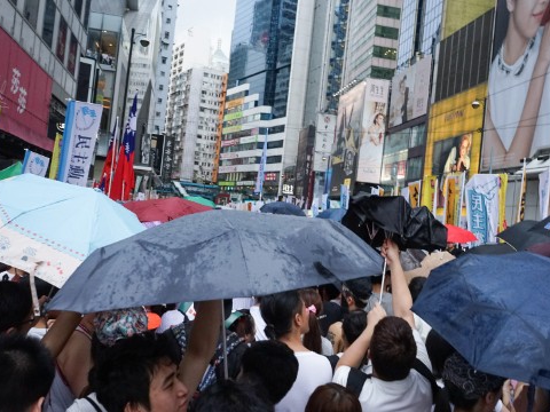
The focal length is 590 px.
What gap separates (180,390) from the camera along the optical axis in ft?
8.85

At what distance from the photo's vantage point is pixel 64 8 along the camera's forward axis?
23.9 m

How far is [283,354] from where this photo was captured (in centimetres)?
320

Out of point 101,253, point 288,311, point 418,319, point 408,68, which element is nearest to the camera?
point 101,253

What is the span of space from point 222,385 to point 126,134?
1119 cm

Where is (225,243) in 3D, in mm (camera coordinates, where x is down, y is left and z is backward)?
(149, 199, -2376)

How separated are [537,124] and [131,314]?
33.4 meters

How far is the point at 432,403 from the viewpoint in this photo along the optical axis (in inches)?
129

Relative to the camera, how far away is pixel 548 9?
106ft

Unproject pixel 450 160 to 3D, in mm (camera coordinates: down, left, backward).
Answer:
(-3427, -13322, -44090)

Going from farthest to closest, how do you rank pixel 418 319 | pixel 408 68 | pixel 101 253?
1. pixel 408 68
2. pixel 418 319
3. pixel 101 253

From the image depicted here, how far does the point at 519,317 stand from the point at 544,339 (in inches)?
5.6

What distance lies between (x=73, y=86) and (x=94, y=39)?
15391 millimetres

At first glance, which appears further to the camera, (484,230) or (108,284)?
(484,230)

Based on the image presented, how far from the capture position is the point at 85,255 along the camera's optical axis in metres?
3.28

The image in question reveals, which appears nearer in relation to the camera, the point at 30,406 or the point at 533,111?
the point at 30,406

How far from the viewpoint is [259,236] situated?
8.09 feet

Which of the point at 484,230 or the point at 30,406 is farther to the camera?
the point at 484,230

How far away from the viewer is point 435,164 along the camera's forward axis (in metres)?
46.9

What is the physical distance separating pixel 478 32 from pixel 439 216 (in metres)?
26.2

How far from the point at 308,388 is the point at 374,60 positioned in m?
76.1

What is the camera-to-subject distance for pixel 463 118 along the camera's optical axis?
140 ft

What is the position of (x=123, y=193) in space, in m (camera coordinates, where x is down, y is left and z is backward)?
(-0.23, 2.89, -11.43)
